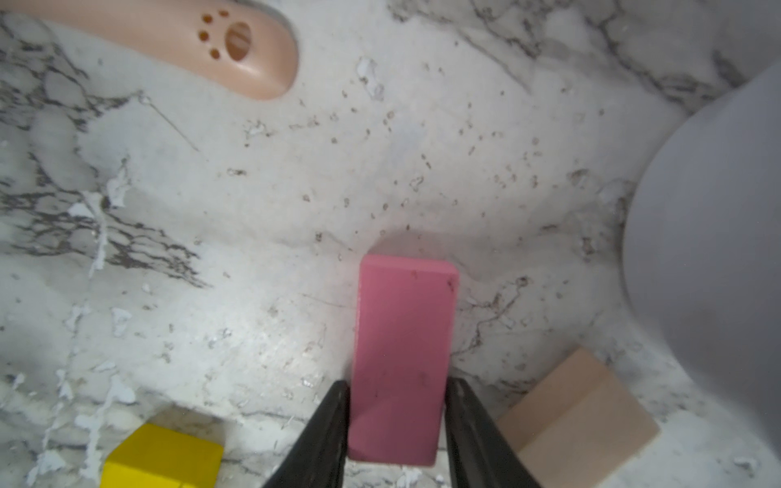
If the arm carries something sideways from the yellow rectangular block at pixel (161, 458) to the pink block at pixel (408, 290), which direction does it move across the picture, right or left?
right

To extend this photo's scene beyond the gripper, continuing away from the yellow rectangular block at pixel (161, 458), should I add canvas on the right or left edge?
right

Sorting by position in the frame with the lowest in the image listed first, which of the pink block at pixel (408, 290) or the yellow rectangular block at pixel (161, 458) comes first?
the yellow rectangular block

